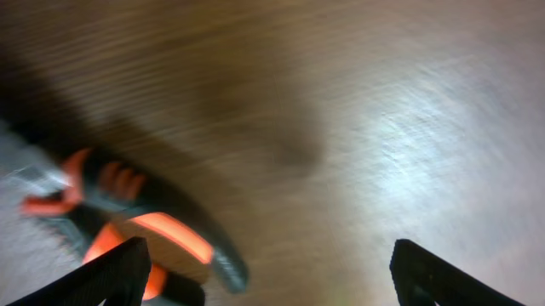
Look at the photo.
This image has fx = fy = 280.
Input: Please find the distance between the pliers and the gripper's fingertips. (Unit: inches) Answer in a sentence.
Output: The pliers sits 2.4 in from the gripper's fingertips.
